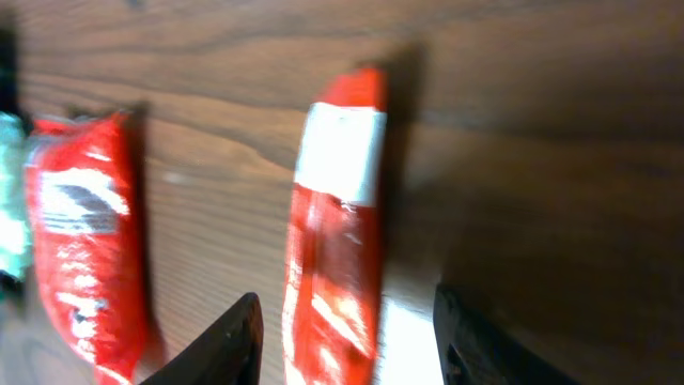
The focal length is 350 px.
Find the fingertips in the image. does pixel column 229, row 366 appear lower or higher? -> lower
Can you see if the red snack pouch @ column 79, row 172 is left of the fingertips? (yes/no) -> yes
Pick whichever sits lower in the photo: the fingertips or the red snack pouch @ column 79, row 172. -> the fingertips
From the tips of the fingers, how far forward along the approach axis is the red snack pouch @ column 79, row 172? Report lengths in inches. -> 3 in
